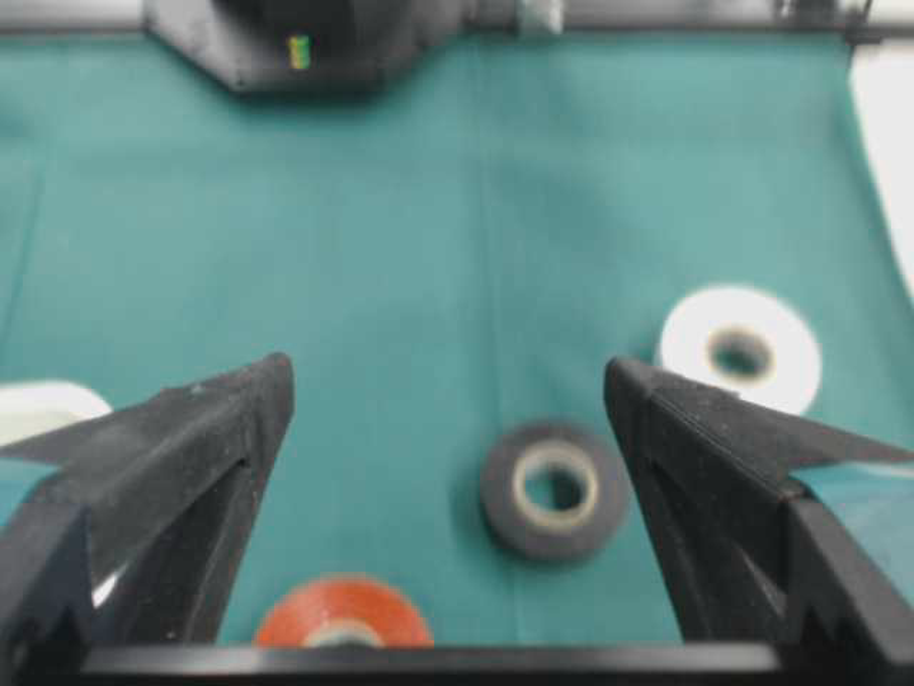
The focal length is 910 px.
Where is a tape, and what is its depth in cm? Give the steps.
Position in the image: (337, 610)
Opposite edges: (270, 612), (419, 612)
Size in the image = 419 − 270 = 149 px
Actual size ≈ 6.1 cm
Depth = focal length × actual size ÷ size in the image = 910 × 6.1 ÷ 149 = 37.3 cm
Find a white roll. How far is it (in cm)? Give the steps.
Position in the image: (734, 339)
Opposite edges: (672, 314), (821, 372)
Size in the image = √((821 − 672)² + (372 − 314)²) = 160 px
Actual size ≈ 7.7 cm
Depth = focal length × actual size ÷ size in the image = 910 × 7.7 ÷ 160 = 43.8 cm
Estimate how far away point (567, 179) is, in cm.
52.0
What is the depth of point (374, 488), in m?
0.419
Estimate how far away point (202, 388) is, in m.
0.136
